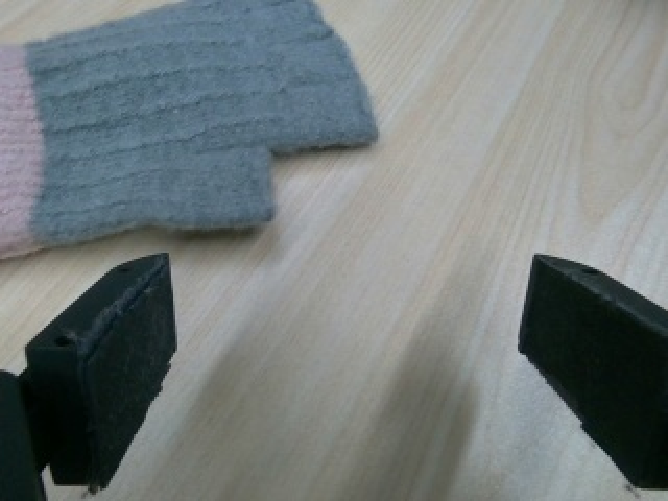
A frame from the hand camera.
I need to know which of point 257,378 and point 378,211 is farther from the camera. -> point 378,211
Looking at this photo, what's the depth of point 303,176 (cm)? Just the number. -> 14
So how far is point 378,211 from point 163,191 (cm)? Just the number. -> 6
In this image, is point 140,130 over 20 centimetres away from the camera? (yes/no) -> No.
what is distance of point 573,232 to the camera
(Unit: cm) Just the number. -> 14
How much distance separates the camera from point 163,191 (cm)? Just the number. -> 13
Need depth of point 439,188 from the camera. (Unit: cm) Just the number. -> 14
